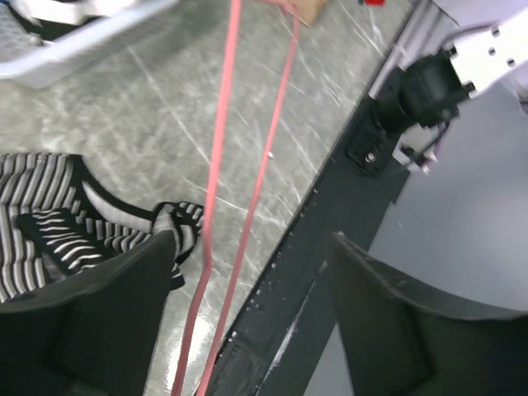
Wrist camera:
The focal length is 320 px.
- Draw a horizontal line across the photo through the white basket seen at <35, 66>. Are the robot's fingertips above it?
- No.
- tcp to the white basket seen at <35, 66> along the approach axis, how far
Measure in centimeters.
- Approx. 18.6 centimeters.
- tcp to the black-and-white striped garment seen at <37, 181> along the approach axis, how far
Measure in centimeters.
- Approx. 14.8 centimeters.
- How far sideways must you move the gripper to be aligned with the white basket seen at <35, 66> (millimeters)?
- From here, 197 millimeters to the left.
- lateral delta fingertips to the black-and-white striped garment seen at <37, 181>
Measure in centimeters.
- 23.8 centimeters to the left, approximately.
